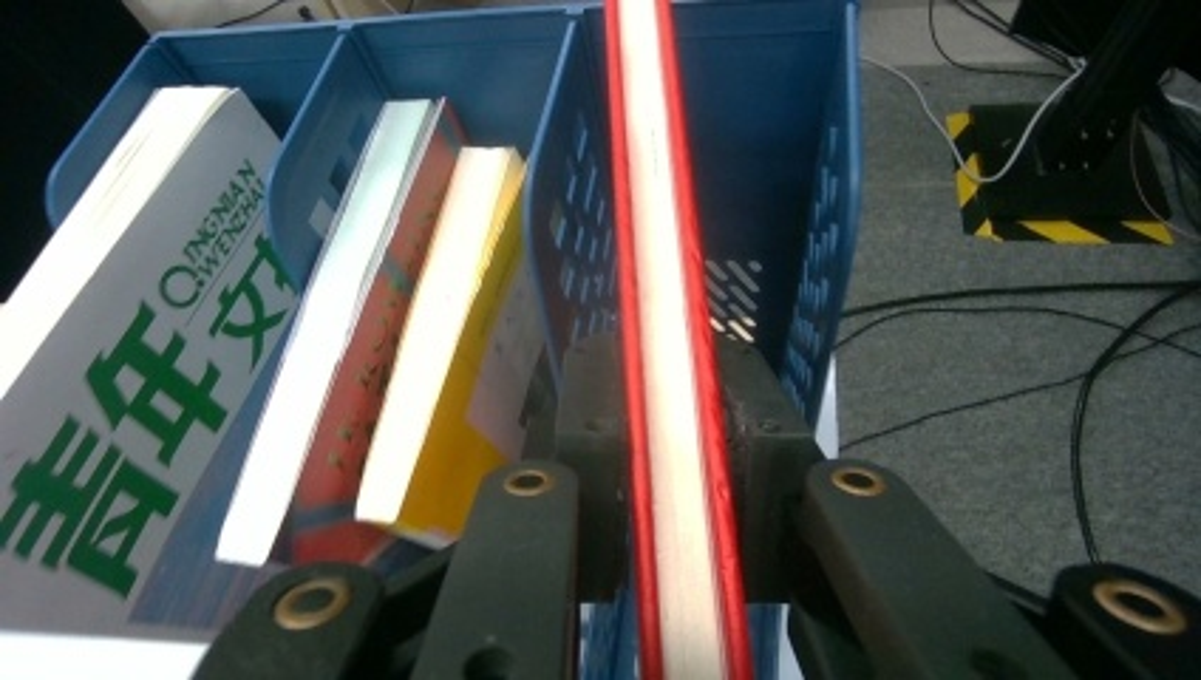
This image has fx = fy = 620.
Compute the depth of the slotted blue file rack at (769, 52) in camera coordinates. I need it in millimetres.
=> The slotted blue file rack at (769, 52) sits about 198 mm away.
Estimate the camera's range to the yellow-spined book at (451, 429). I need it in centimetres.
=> It's 20.3 cm away.
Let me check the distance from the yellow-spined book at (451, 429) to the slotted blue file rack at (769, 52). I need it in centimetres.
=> It's about 16.0 cm.
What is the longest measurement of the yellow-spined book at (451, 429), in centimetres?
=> That's around 14.1 cm.
